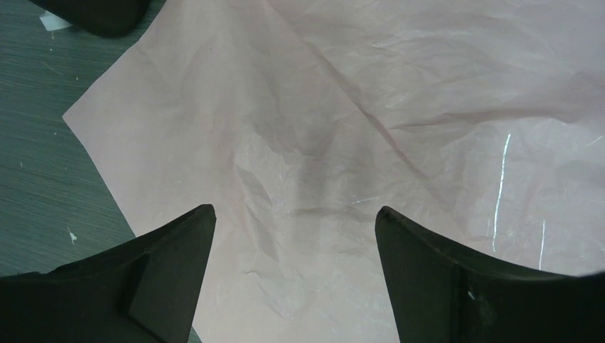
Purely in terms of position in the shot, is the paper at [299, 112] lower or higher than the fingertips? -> higher
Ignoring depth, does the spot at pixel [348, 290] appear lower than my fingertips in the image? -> yes
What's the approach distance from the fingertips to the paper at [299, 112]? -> 5.7 inches
